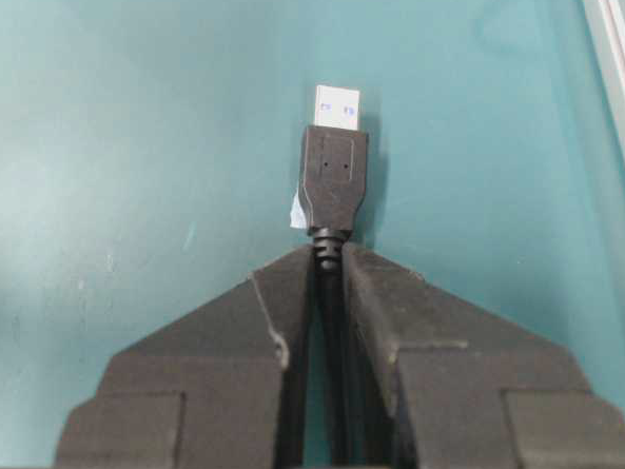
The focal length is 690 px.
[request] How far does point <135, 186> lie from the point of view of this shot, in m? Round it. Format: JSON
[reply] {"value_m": 0.15}
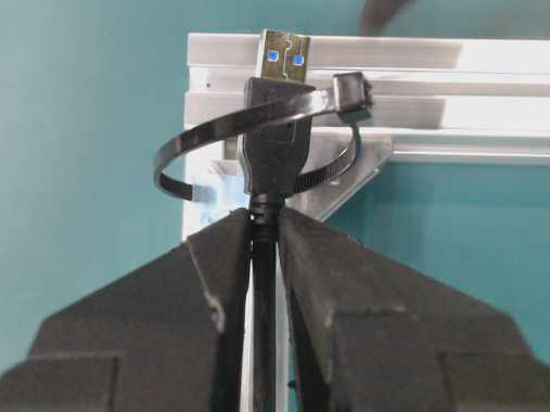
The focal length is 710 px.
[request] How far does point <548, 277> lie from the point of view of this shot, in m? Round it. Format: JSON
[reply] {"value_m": 0.21}
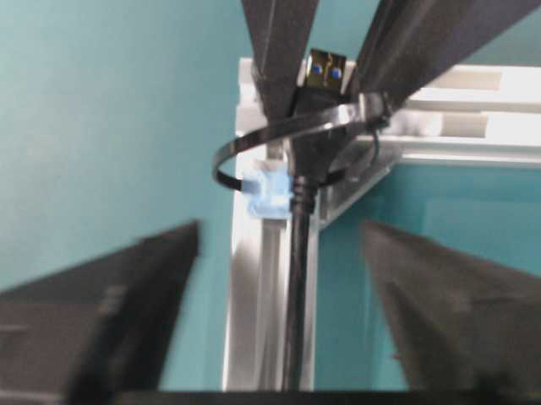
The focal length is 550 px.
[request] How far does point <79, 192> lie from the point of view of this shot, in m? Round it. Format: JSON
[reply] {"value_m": 0.22}
